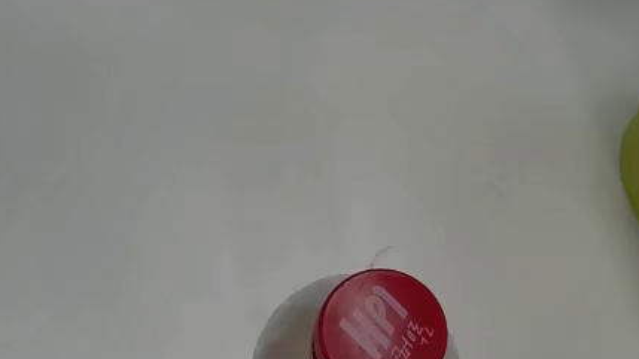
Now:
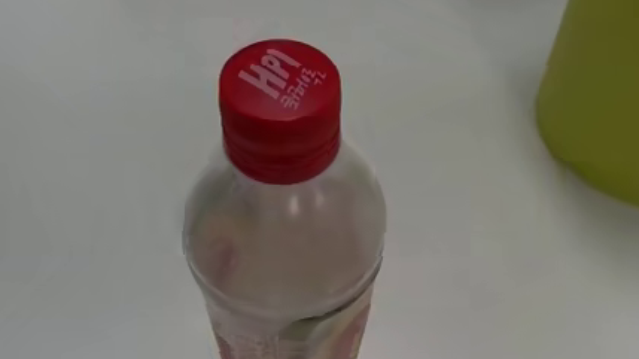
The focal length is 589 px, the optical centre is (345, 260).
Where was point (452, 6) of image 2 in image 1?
[549, 9]
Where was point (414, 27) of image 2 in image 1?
[504, 32]
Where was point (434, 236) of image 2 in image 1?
[492, 289]
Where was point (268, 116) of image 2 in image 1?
out of view
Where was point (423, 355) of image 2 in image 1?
out of view
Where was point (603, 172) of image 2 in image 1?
out of view
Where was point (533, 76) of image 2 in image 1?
[625, 108]
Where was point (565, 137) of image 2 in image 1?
out of view
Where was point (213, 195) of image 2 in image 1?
out of view
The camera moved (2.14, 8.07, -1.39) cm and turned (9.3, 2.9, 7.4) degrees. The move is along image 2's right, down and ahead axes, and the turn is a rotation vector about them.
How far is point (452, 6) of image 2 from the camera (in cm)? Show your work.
Match in image 1: (549, 9)
Lens distortion: small
Without the rotation = (549, 9) rotated by (-9.3, -2.9, -7.4) degrees = (480, 98)
Shift in y = 98 - 6 = 92 px
Pixels from centre = 98 - 260 = -162 px
Depth = (focal length × move down - pixels from centre × move ahead) / shift = (589 × 8.07 - (-162) × (-1.39)) / 92 = (4753.23 - 225.18) / 92 = 4528.05 / 92 = 49.2 cm
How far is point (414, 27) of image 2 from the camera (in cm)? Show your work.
Match in image 1: (504, 32)
Lens distortion: small
Without the rotation = (504, 32) rotated by (-9.3, -2.9, -7.4) degrees = (443, 123)
Shift in y = 123 - 27 = 96 px
Pixels from centre = 123 - 260 = -137 px
Depth = (focal length × move down - pixels from centre × move ahead) / shift = (589 × 8.07 - (-137) × (-1.39)) / 96 = (4753.23 - 190.43) / 96 = 4562.8 / 96 = 47.5 cm
